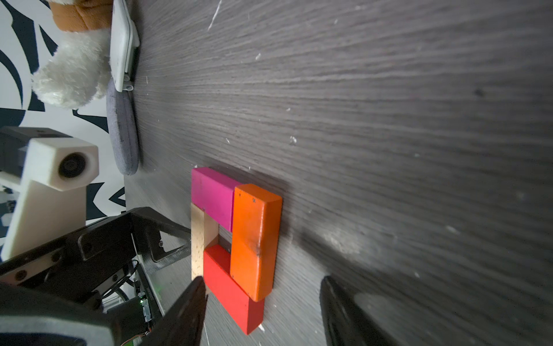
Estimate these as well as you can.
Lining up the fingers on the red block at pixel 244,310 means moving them 15 millimetres to the left and 41 millimetres down.
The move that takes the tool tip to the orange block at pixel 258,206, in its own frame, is 5 millimetres to the left, 26 millimetres up and 25 millimetres forward.
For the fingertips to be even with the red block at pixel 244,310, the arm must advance 12 millimetres.
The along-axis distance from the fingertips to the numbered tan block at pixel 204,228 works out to 59 millimetres.
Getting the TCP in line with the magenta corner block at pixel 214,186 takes 38 millimetres to the left and 19 millimetres up.
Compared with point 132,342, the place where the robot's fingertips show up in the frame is higher.
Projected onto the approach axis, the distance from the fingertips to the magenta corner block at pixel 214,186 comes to 56 millimetres.
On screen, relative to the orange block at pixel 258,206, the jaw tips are lower.
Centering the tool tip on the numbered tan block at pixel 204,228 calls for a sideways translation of 51 millimetres to the left.
